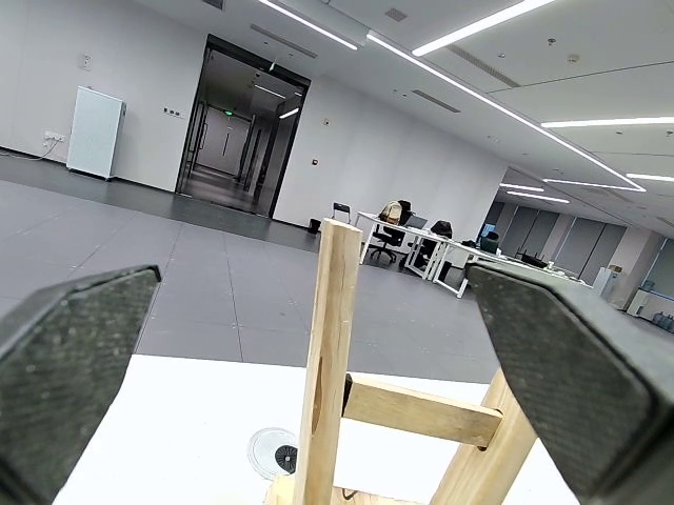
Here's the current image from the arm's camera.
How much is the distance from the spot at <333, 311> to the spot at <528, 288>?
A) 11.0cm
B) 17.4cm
A
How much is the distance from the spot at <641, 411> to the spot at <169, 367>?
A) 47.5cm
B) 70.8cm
A
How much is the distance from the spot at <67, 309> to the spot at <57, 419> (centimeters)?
2.3cm.
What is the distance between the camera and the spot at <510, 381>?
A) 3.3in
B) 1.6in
A
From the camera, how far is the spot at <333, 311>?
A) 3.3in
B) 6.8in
B
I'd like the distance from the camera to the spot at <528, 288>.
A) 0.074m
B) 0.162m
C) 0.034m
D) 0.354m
A
